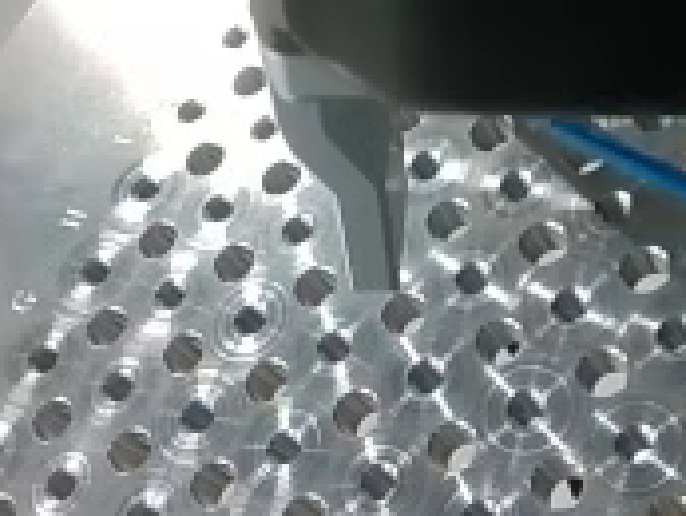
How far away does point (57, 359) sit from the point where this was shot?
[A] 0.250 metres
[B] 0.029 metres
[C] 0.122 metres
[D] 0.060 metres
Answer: A
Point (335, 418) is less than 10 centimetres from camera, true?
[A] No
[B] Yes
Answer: A
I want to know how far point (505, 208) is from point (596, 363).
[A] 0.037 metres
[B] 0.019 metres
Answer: A
